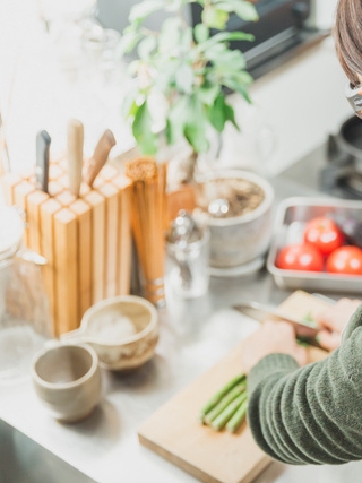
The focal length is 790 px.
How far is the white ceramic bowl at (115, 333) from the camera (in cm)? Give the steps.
Edge pixels: (60, 336), (158, 336)
Actual span ≈ 14.5 cm
Span in the image = 158 - 60 = 98 px
Depth = focal length × actual span / span in the image = 790 × 14.5 / 98 = 116.9 cm
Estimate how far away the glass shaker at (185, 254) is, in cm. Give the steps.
Edge pixels: (185, 210), (185, 298)
Actual span ≈ 14.5 cm
Span in the image = 298 - 210 = 88 px
Depth = focal length × actual span / span in the image = 790 × 14.5 / 88 = 130.2 cm
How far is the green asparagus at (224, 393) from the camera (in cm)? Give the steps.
Edge pixels: (200, 417), (244, 374)
Actual span ≈ 8.7 cm
Span in the image = √((244 - 200)² + (417 - 374)²) = 62 px
Depth = focal length × actual span / span in the image = 790 × 8.7 / 62 = 110.9 cm
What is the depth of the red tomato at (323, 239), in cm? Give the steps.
Edge pixels: (309, 220), (333, 251)
Actual span ≈ 7.0 cm
Span in the image = √((333 - 309)² + (251 - 220)²) = 39 px
Depth = focal length × actual span / span in the image = 790 × 7.0 / 39 = 141.8 cm
